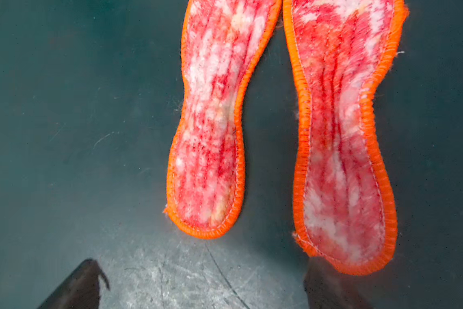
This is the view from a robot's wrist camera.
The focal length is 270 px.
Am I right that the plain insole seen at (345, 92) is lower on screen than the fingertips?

No.

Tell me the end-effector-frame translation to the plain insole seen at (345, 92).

Head 3.6 in to the right, 1.0 in up and 4.1 in forward.

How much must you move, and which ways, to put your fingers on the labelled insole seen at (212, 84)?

Looks like 0.3 in to the right, 0.8 in up and 5.2 in forward.

